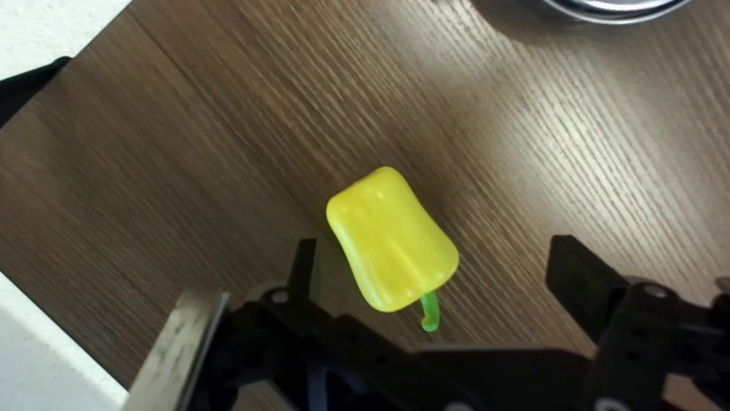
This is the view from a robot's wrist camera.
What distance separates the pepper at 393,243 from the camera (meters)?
0.175 m.
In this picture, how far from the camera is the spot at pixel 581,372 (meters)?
0.086 m.
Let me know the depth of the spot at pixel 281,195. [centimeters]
21.1 cm.
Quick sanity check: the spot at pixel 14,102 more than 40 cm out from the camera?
No.
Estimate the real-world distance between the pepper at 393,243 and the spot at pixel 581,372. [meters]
0.096 m.
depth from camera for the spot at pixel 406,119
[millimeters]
202 mm.
